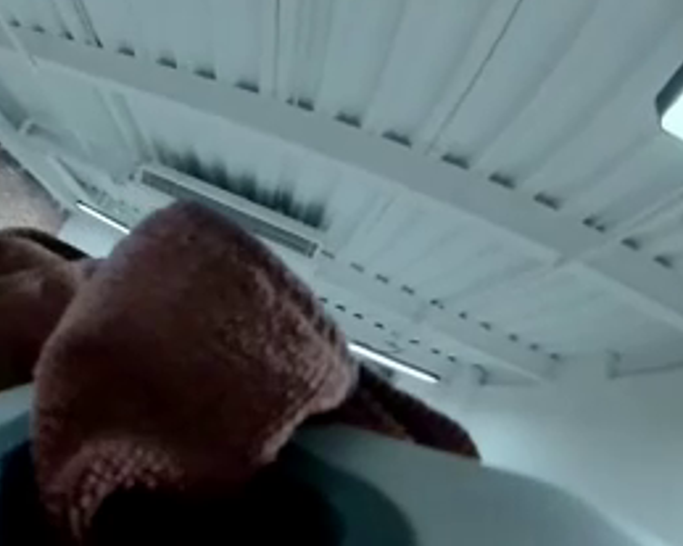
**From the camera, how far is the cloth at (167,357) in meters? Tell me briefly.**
Roughly 0.06 m from the viewpoint.

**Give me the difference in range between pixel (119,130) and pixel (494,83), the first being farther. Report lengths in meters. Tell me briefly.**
Pixel (119,130) is farther by 1.21 m.

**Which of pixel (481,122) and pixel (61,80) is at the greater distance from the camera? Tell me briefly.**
Pixel (61,80) is the more distant one.

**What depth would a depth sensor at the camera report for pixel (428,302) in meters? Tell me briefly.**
Pixel (428,302) sits about 3.65 m away.

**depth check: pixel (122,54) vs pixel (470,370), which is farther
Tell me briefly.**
Pixel (470,370) is the farther one.

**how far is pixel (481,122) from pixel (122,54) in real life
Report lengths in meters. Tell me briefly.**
That's roughly 1.77 m.

